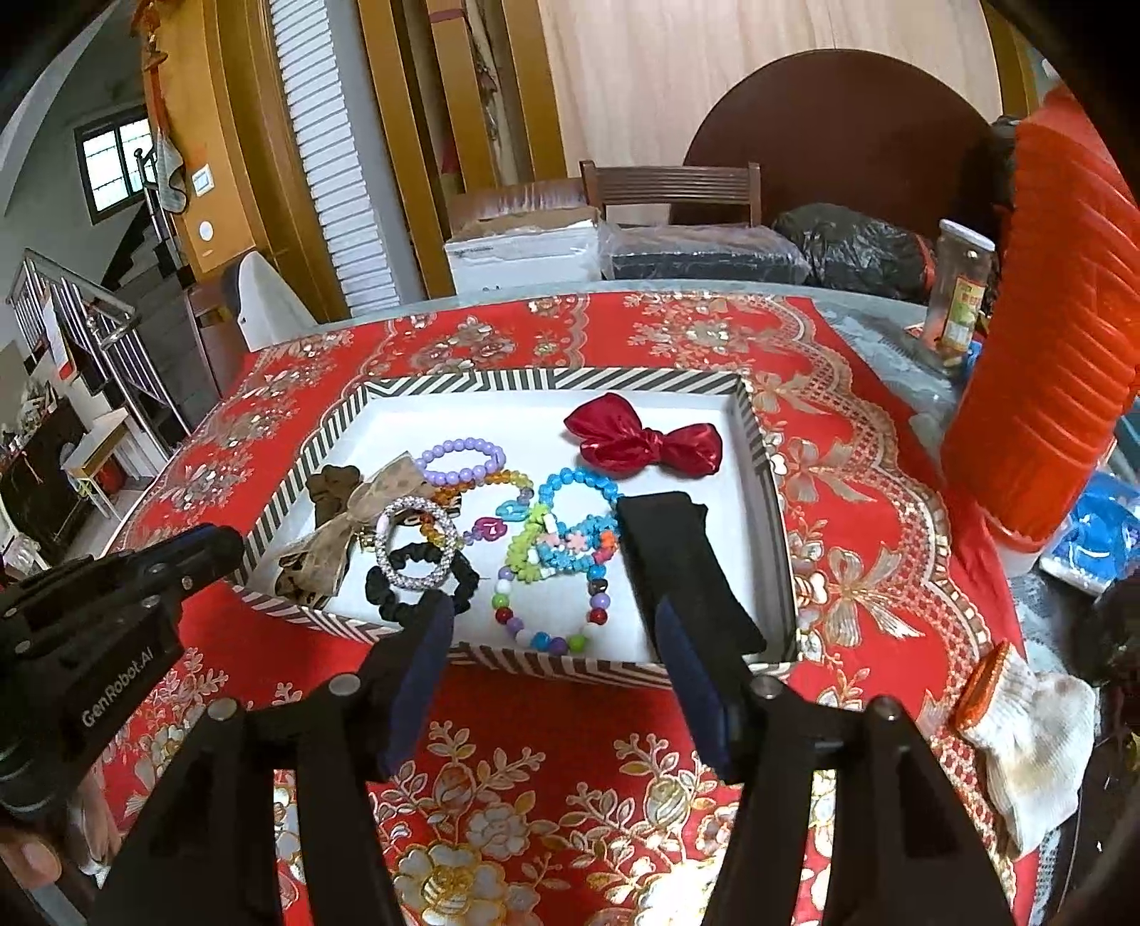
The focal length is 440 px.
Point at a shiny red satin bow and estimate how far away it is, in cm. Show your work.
Pixel: (607, 426)
Edges: (566, 418), (719, 467)
Span in the image = sqrt((719 - 566)^2 + (467 - 418)^2) = 161 px
Real span: about 10.9 cm
Distance from the camera = focal length * real span / span in the image = 440 * 10.9 / 161 = 29.8 cm
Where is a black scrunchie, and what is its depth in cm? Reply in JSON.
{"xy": [377, 590], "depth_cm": 23.9}
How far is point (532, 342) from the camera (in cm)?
45.7
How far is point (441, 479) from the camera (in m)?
0.29
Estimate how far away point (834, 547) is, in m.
0.22
